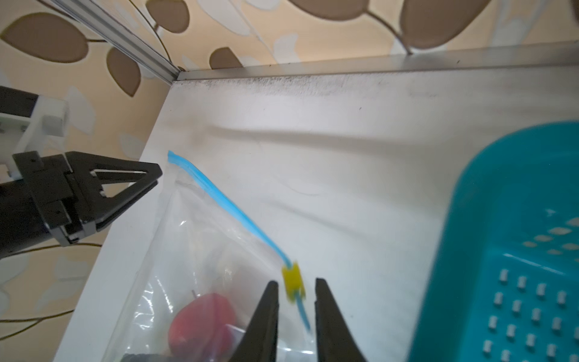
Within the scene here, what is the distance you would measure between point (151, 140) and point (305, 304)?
43.3 cm

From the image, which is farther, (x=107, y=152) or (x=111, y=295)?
(x=107, y=152)

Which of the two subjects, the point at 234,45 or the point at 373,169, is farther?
the point at 234,45

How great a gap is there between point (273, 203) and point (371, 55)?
0.213m

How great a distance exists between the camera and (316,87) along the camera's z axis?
267 mm

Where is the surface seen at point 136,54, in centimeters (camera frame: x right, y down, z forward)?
(-34.5, -24.3, 43.4)

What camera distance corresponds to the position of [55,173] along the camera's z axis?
183mm

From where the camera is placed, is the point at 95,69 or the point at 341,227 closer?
the point at 341,227

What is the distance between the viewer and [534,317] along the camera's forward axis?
130 millimetres

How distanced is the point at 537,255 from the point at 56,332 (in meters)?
0.769

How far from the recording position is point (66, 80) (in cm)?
37.4

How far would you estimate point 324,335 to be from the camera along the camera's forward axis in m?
0.064

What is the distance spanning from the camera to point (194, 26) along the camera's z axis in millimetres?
325

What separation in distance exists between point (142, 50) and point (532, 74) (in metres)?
0.616

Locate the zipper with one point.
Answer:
(226,201)

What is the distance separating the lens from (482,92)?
0.591 feet

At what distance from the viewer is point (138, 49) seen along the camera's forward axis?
0.429 metres

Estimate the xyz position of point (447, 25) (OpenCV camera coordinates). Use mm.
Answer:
(147, -137, 197)
